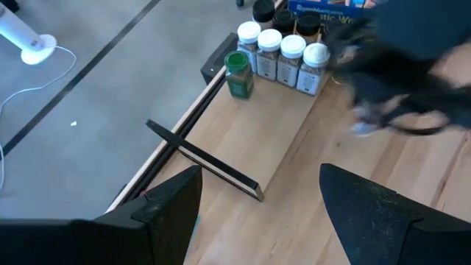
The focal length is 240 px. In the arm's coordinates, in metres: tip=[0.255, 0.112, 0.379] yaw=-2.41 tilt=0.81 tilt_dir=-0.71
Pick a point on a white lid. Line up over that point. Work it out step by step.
White lid: pixel (249, 29)
Spot straight below the gripper: (271, 231)
Error right in the picture ~ -0.017 m
Error up in the picture ~ 0.346 m
Picture right, in the arm's axes = (cos(yaw), sin(yaw)) = (cos(-2.41), sin(-2.41)) = (-0.744, -0.668)
Picture up, in the arm's axes = (-sin(yaw), cos(yaw)) = (0.668, -0.744)
Move = error right * picture right + error up * picture up = -0.017 * (-0.744, -0.668) + 0.346 * (0.668, -0.744) = (0.244, -0.246) m
New position = tip + move = (0.255, 0.112) + (0.244, -0.246) = (0.499, -0.134) m
Length of the move = sqrt(0.244**2 + (-0.246)**2) = 0.346 m
Lined up already (within 0.02 m)? 0.346 >= 0.02, so no
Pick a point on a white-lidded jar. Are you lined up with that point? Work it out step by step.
White-lidded jar: pixel (316, 54)
Spot straight below the gripper: (271, 231)
Error right in the picture ~ 0.097 m
Error up in the picture ~ 0.271 m
Picture right, in the arm's axes = (cos(yaw), sin(yaw)) = (cos(-2.41), sin(-2.41)) = (-0.744, -0.668)
Picture up, in the arm's axes = (-sin(yaw), cos(yaw)) = (0.668, -0.744)
Move = error right * picture right + error up * picture up = 0.097 * (-0.744, -0.668) + 0.271 * (0.668, -0.744) = (0.109, -0.266) m
New position = tip + move = (0.255, 0.112) + (0.109, -0.266) = (0.364, -0.154) m
Length of the move = sqrt(0.109**2 + (-0.266)**2) = 0.287 m
Lined up (within 0.02 m)? 0.287 >= 0.02, so no
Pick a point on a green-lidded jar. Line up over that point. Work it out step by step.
Green-lidded jar: pixel (239, 74)
Spot straight below the gripper: (271, 231)
Error right in the picture ~ -0.040 m
Error up in the picture ~ 0.258 m
Picture right, in the arm's axes = (cos(yaw), sin(yaw)) = (cos(-2.41), sin(-2.41)) = (-0.744, -0.668)
Picture up, in the arm's axes = (-sin(yaw), cos(yaw)) = (0.668, -0.744)
Move = error right * picture right + error up * picture up = -0.040 * (-0.744, -0.668) + 0.258 * (0.668, -0.744) = (0.202, -0.165) m
New position = tip + move = (0.255, 0.112) + (0.202, -0.165) = (0.457, -0.053) m
Length of the move = sqrt(0.202**2 + (-0.165)**2) = 0.261 m
Lined up already (within 0.02 m)? 0.261 >= 0.02, so no
